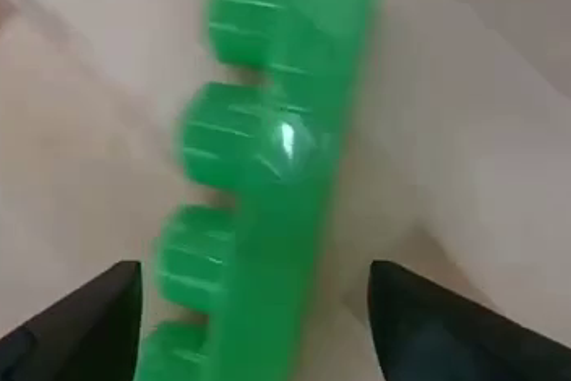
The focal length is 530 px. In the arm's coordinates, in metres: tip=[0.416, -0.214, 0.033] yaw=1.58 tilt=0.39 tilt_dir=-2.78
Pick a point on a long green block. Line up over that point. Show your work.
Long green block: at (276, 192)
Spot straight below the gripper: (262, 285)
Error right in the image ≈ 0.003 m
Error up in the image ≈ 0.020 m
Image right, in the arm's axes = (cos(yaw), sin(yaw)) = (cos(1.58), sin(1.58)) = (-0.009, 1.000)
Image up, in the arm's axes = (-sin(yaw), cos(yaw)) = (-1.000, -0.009)
Move = error right × image right + error up × image up = 0.003 × (-0.009, 1.000) + 0.020 × (-1.000, -0.009) = (-0.020, 0.003) m
Target = tip + move = (0.416, -0.214) + (-0.020, 0.003) = (0.396, -0.211) m
Distance to move = √((-0.020)² + 0.003²) = 0.02022 m
Already lined up (within 0.02 m)? 0.02022 ≥ 0.02, so no
